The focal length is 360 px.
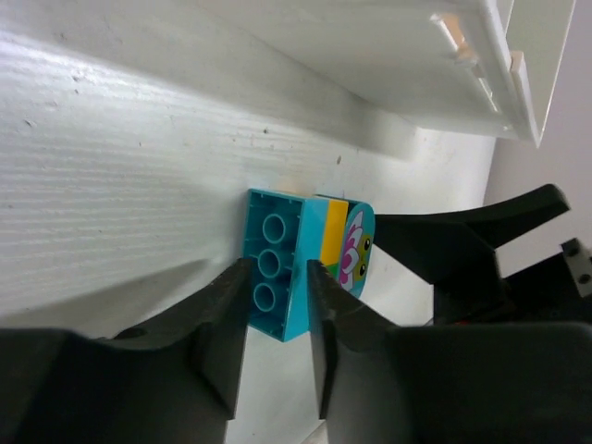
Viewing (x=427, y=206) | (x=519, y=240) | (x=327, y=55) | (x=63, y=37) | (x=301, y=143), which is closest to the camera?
(x=63, y=37)

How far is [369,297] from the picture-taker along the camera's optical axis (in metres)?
0.31

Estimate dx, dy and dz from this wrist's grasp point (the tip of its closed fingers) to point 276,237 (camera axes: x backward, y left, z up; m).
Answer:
(-0.009, 0.004, 0.012)

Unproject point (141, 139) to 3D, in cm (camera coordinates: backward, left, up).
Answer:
(-12.0, 5.2, 2.9)

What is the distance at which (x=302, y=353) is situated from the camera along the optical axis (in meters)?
0.24

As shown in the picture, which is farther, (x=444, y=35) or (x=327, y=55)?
(x=327, y=55)

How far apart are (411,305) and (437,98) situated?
29.3 centimetres

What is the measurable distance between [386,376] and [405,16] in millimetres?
95

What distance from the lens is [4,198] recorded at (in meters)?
0.09

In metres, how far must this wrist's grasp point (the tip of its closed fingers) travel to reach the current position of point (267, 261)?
0.01

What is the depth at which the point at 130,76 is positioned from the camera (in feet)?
0.37

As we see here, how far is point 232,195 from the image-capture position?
6.23 inches

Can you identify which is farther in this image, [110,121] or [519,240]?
[519,240]

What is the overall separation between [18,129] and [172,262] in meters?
0.07

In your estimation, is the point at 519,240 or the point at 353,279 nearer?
the point at 353,279

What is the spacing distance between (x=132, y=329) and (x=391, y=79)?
0.15m

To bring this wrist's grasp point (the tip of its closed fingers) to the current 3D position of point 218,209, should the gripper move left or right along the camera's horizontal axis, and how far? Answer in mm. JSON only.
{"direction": "left", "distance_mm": 28}

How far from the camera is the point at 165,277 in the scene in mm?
138

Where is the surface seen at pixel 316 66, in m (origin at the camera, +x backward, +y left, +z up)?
(-0.172, -0.009, 0.077)

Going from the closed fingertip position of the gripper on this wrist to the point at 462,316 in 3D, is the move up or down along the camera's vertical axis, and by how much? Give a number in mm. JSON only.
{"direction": "down", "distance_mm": 40}

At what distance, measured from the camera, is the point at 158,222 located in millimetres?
131

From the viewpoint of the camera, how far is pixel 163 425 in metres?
0.06

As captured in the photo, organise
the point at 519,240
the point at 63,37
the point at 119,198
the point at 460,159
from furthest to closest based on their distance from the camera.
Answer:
the point at 519,240, the point at 460,159, the point at 119,198, the point at 63,37

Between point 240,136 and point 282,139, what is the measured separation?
28 millimetres

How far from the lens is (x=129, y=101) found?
11.4cm

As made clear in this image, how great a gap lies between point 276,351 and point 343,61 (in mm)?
158

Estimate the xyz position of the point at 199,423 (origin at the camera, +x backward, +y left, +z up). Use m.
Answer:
(-0.079, 0.022, -0.043)
